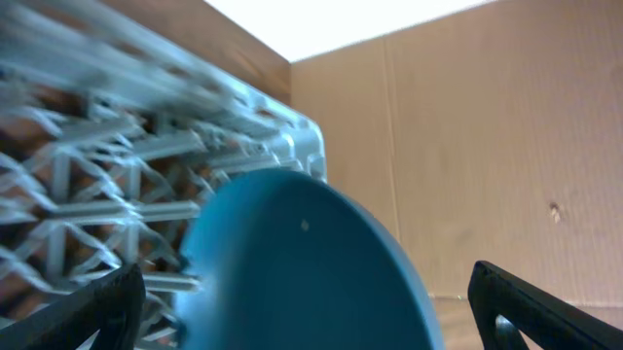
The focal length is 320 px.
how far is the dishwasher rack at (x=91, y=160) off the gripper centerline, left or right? Left 16.4 centimeters
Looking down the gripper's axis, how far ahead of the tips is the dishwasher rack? ~14.6 centimeters
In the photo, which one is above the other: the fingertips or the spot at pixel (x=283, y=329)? The fingertips
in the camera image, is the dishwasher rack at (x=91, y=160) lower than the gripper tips No
